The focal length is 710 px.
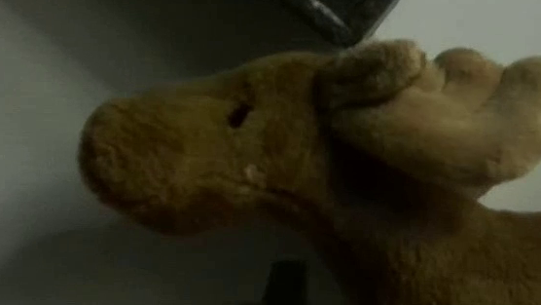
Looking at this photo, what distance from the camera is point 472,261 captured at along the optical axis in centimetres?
17.1

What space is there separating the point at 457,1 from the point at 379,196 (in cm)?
7.5

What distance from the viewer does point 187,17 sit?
22.4 centimetres

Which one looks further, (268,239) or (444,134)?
(268,239)

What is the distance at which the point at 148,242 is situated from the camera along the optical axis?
9.35 inches

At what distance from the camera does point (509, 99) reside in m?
0.166

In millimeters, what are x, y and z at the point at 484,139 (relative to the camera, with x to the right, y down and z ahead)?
(48, -3, 157)

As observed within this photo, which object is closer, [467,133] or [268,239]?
[467,133]

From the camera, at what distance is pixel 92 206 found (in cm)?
23.8

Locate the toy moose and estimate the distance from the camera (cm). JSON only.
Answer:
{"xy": [518, 291], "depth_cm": 16.9}

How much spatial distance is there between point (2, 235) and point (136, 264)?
4.4cm

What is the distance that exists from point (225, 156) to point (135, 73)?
0.231 ft

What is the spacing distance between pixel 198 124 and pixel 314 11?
1.76 inches

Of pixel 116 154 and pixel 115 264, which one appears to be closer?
pixel 116 154

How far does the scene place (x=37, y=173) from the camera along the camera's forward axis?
23.9cm

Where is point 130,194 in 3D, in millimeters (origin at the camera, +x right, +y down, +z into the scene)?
(-31, 10, 168)

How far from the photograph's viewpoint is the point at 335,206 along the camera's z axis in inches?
6.79

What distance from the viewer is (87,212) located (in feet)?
0.783
